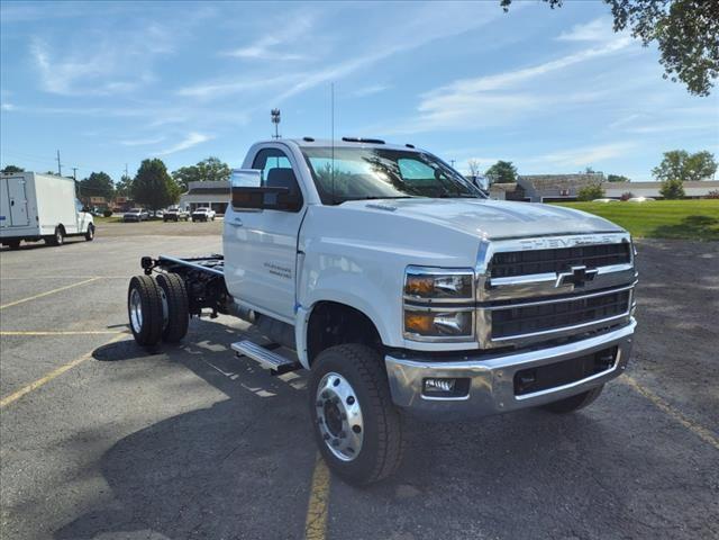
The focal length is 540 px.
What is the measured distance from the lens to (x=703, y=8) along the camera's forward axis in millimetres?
16359

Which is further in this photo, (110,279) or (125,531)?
(110,279)

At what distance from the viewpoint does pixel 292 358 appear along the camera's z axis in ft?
17.2

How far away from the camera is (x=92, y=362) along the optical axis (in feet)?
20.7

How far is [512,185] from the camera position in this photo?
73.7 metres

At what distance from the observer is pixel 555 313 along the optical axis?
3158 mm

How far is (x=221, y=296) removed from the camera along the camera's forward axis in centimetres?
661

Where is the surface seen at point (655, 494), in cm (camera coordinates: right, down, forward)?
(176, 133, 323)

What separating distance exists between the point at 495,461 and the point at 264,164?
3.11 meters

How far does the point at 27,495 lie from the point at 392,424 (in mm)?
2441

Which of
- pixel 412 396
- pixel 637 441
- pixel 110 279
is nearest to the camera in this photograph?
pixel 412 396

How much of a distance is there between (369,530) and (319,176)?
2483 millimetres

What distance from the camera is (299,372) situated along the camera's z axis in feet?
18.8

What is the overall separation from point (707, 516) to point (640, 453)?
2.43ft

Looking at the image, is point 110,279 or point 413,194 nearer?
point 413,194

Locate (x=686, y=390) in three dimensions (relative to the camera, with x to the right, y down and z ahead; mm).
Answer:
(2949, 1088, 4891)

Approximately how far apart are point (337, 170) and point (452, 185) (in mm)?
1129

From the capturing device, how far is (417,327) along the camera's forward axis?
9.50 feet

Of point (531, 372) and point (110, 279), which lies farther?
point (110, 279)

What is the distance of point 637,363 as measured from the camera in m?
5.72

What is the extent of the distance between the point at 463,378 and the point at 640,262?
11650mm

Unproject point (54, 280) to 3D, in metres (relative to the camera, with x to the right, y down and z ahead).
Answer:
(-7.30, 0.26, 12.99)

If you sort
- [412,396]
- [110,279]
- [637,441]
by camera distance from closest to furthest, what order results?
[412,396]
[637,441]
[110,279]
